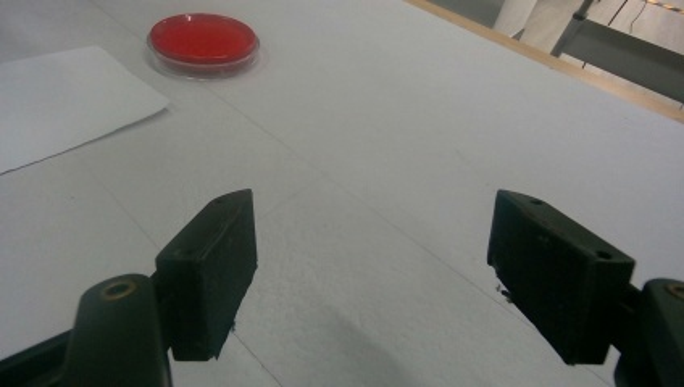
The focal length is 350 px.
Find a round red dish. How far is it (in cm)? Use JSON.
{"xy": [196, 37], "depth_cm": 26.2}
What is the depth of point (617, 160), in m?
0.259
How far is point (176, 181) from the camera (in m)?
0.183
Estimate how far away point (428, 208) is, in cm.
19.7
